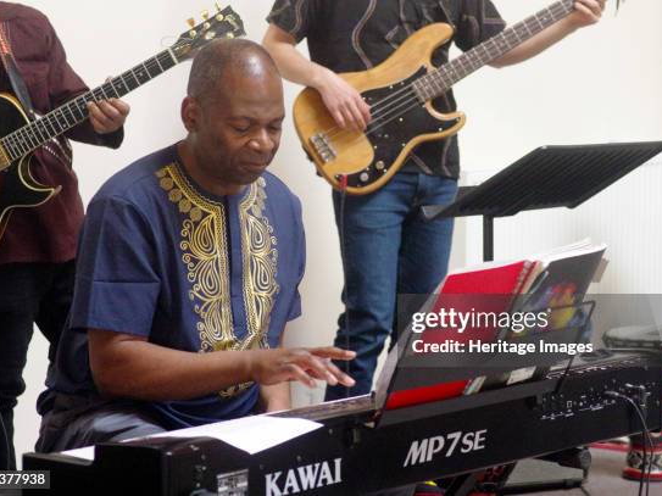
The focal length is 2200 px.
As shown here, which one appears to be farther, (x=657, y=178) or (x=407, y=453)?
(x=657, y=178)

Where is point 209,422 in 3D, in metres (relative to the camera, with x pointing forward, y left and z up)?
(3.79, 0.21, -0.30)

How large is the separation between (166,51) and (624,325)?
363 cm

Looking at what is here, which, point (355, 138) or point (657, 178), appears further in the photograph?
point (657, 178)

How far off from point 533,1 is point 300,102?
2908 mm

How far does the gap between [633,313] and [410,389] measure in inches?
224

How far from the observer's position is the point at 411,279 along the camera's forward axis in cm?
601

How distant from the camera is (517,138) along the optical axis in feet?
28.8

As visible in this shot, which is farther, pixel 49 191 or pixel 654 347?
pixel 654 347

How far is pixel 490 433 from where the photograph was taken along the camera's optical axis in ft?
10.9

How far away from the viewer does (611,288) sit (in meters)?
8.63

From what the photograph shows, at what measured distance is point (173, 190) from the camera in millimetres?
3781

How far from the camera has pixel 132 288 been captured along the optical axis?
3.59m

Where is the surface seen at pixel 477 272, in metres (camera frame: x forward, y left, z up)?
(2.97, -0.20, -0.03)

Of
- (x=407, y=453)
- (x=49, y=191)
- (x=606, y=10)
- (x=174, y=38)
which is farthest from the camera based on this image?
(x=606, y=10)

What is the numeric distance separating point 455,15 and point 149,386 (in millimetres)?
2800

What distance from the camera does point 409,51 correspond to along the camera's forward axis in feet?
19.3

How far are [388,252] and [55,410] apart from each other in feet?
6.81

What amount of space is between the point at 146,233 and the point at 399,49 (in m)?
2.31

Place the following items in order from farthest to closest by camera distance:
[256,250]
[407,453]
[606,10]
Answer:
[606,10], [256,250], [407,453]

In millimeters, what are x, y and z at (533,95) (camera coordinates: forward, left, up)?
(8729, -805, 606)

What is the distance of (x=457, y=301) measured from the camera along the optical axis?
295 centimetres

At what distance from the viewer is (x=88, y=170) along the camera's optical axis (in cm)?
682
